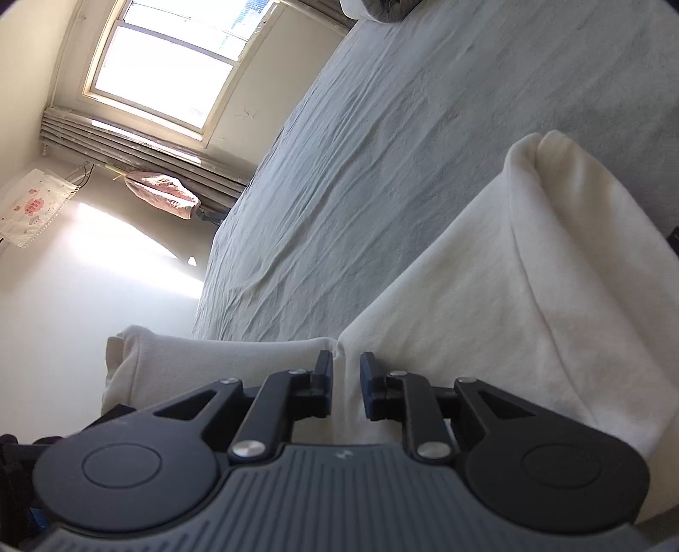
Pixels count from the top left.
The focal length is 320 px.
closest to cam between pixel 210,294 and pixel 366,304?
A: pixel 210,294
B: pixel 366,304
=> B
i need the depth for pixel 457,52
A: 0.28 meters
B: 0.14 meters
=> A
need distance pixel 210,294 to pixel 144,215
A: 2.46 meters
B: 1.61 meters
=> B
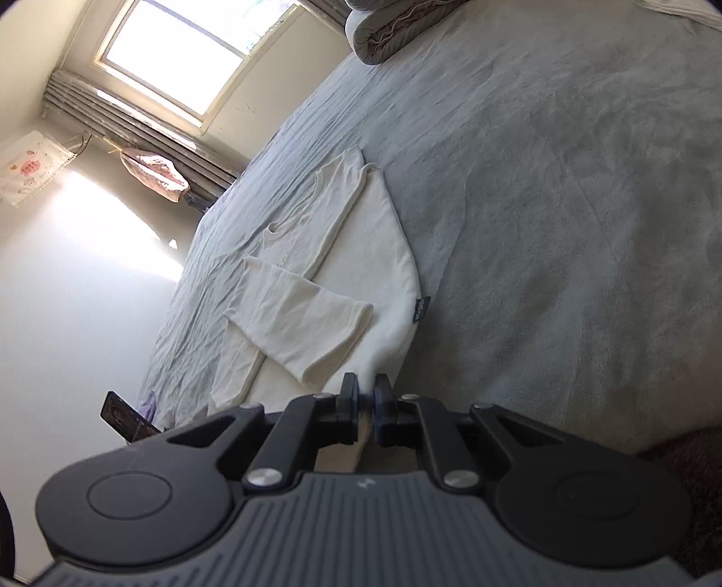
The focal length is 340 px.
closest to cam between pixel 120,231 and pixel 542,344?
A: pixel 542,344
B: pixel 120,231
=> A
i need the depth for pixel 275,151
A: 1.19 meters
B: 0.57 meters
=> A
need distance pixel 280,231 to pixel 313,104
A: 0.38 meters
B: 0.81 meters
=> B
